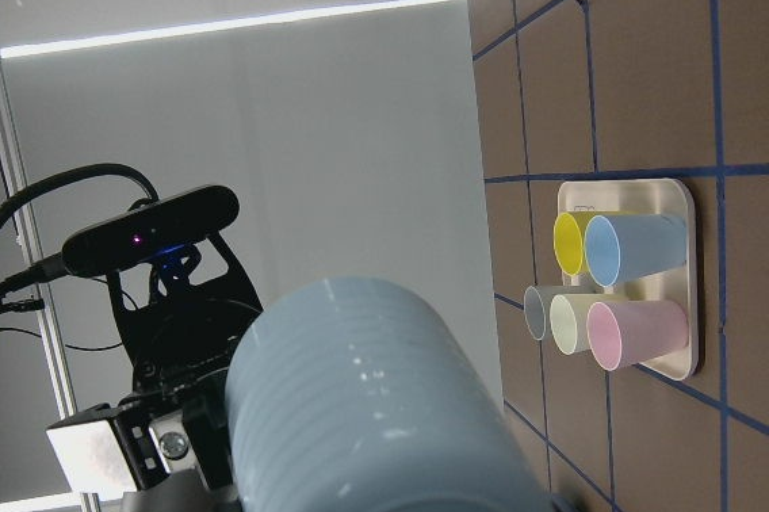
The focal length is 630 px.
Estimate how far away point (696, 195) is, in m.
0.632
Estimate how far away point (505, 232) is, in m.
1.212
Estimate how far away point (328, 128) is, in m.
2.206
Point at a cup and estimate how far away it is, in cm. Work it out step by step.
Location: (628, 331)
Endpoints: (636, 302), (639, 362)
Size in pixels = sqrt((639 - 636)^2 + (362 - 302)^2) = 60 px
Physical size ≈ 6.6 cm
Depth = focal length * physical size / size in pixels = 630 * 6.6 / 60 = 69.3 cm
